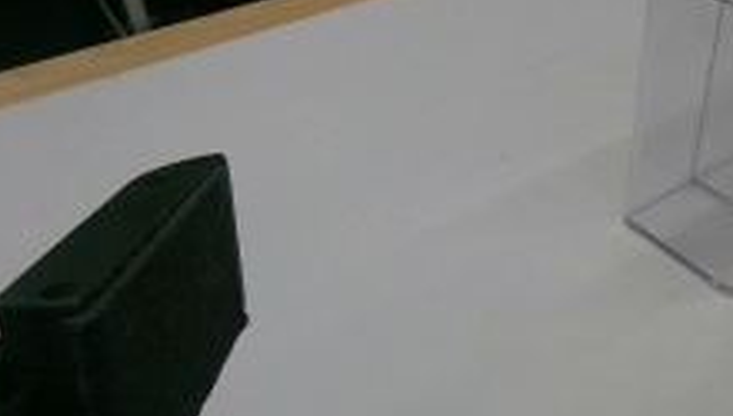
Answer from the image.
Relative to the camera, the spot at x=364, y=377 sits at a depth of 24.2 cm.
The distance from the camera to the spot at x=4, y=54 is 193.6 cm.
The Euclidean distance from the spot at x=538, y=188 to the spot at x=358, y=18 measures 22.0 cm.
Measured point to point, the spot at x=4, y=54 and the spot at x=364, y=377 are 196.3 cm apart.
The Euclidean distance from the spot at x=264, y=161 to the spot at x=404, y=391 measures 16.0 cm.
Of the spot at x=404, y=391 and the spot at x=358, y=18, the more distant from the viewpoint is the spot at x=358, y=18.
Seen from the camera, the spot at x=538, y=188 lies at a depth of 31.2 cm.
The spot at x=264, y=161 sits 35.8 cm from the camera.
